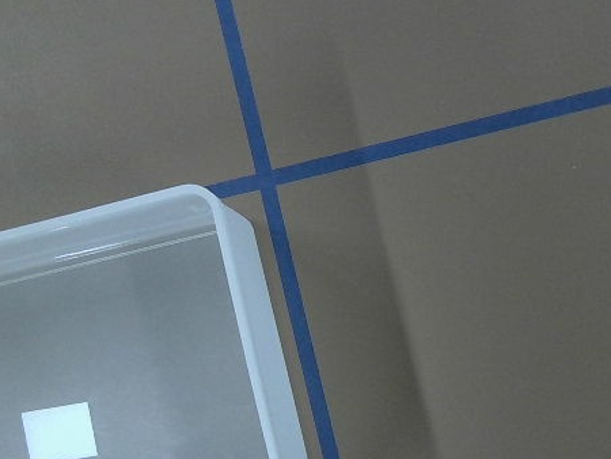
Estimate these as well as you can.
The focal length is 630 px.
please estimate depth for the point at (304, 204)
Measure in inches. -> 15.5 in
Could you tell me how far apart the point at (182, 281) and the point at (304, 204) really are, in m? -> 0.091 m
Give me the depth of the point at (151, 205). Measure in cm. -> 30.5 cm
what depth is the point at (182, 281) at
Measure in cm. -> 40.2 cm
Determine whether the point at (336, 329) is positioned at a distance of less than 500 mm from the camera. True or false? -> True
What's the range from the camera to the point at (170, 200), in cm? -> 30.2 cm
